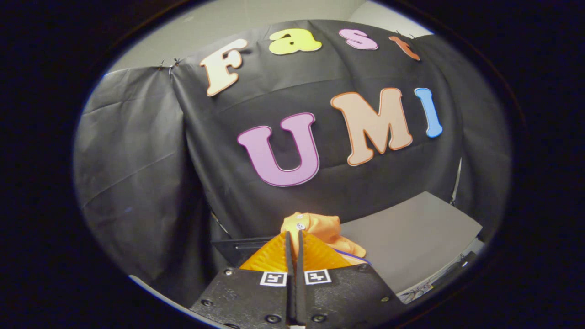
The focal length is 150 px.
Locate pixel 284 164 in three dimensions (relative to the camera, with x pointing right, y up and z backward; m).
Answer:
(-0.042, 0.027, -0.566)

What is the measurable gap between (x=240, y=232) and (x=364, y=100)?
2.661 ft

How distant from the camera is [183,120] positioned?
0.463 meters

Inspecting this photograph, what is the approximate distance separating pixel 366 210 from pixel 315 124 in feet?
1.566

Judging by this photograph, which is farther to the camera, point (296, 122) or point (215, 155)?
point (215, 155)

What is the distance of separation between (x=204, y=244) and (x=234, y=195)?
0.289 metres

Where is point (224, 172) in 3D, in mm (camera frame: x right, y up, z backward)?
(-304, -12, -585)

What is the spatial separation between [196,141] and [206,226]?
0.410 m

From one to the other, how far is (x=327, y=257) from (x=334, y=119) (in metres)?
0.492

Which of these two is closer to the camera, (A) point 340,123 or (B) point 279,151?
(A) point 340,123

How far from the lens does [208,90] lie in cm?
45.3

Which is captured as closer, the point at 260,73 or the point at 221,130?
the point at 260,73

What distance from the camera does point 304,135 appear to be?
0.508 metres

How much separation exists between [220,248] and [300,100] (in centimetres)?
64.9

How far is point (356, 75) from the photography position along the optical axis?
0.420 m

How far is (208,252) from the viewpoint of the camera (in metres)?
0.459

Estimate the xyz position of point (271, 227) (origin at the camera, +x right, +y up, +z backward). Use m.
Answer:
(-0.116, -0.307, -0.653)

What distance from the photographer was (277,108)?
0.482 m

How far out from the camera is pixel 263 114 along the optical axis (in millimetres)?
495

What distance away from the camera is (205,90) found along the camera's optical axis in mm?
454

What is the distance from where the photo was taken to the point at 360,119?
468 millimetres
